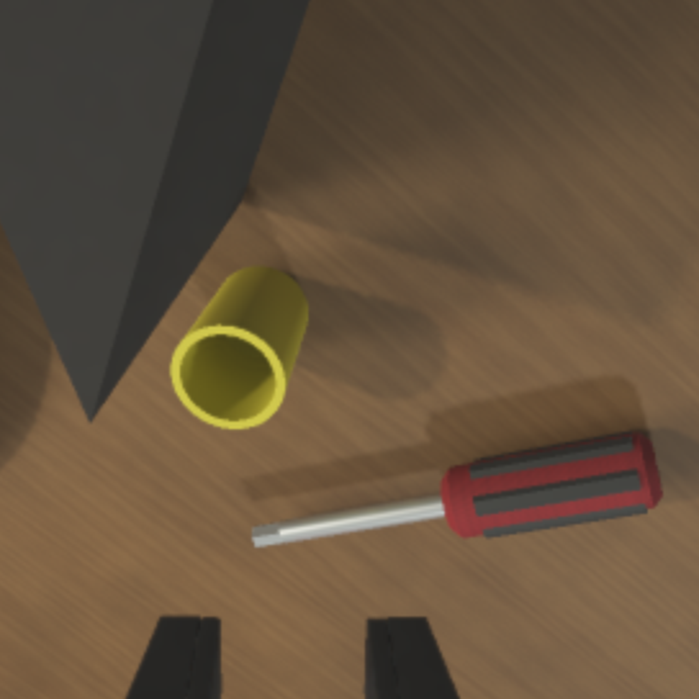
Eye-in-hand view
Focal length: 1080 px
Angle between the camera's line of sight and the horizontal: 61°
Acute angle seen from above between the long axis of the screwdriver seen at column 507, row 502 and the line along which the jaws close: 20°
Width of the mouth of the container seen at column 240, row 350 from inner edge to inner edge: 3 cm
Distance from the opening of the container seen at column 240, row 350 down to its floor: 3 cm
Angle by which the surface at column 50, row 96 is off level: 53°
